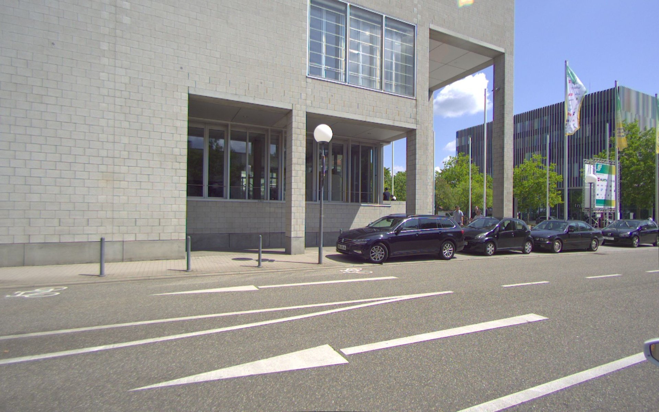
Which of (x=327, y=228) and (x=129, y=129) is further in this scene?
(x=327, y=228)

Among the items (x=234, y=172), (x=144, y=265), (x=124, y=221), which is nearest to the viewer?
(x=144, y=265)

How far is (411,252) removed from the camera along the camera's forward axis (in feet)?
39.5

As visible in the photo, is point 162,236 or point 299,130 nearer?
point 162,236

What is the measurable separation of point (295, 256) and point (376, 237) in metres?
2.64

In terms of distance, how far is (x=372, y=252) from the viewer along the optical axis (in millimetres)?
10391

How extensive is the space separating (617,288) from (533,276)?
1.56m

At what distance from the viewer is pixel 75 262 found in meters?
8.26

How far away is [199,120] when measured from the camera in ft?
42.9

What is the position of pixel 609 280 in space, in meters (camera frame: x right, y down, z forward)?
(6.14, 1.53, 7.48)

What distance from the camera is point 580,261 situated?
1091 centimetres

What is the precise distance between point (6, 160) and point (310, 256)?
7.99m

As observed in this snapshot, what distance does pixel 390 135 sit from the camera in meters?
15.9

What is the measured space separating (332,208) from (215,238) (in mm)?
5143

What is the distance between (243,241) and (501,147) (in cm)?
1279

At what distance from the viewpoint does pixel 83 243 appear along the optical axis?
29.3ft

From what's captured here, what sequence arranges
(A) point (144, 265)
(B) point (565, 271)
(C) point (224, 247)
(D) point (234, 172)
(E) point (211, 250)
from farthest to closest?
(D) point (234, 172) → (C) point (224, 247) → (E) point (211, 250) → (B) point (565, 271) → (A) point (144, 265)

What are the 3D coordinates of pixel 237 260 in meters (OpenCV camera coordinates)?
(-2.60, 1.38, 9.30)

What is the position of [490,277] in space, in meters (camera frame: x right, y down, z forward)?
(3.63, 1.52, 7.72)

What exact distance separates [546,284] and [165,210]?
9.82m

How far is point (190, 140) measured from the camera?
20184 mm

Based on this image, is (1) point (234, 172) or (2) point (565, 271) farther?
(1) point (234, 172)

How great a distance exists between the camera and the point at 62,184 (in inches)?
345
